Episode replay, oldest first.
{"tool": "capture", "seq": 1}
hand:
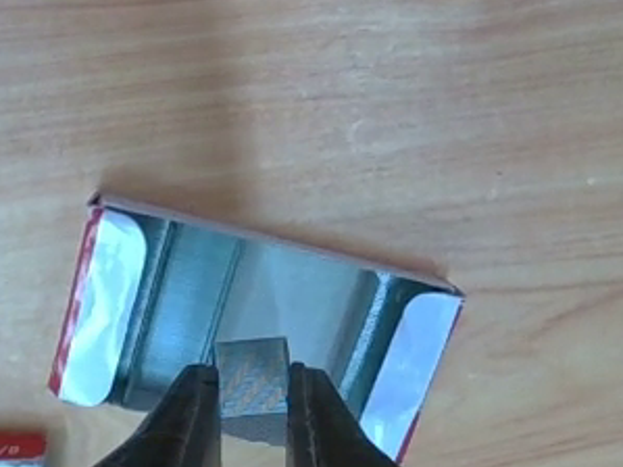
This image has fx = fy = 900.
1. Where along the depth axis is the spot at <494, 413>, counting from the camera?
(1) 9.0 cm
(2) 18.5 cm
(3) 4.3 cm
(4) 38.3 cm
(2) 18.5 cm
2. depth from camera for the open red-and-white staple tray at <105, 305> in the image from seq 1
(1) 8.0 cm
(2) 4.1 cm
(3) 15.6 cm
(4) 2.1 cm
(3) 15.6 cm
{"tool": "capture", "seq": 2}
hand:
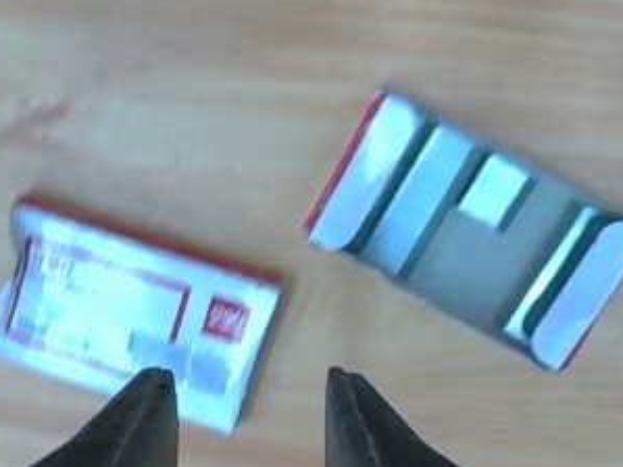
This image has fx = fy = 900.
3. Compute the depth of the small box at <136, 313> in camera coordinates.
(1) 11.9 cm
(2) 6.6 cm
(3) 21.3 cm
(3) 21.3 cm
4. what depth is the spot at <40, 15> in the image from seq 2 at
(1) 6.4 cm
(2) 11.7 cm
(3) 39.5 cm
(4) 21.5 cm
(4) 21.5 cm
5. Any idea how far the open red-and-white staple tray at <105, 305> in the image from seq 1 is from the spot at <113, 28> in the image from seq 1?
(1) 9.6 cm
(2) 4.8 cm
(2) 4.8 cm
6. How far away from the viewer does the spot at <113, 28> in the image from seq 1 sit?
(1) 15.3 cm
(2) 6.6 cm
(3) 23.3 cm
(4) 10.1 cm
(1) 15.3 cm
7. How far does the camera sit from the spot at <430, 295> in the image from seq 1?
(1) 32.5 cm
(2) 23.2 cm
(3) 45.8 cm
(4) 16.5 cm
(4) 16.5 cm
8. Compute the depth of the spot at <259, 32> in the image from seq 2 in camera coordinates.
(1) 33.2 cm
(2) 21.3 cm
(2) 21.3 cm
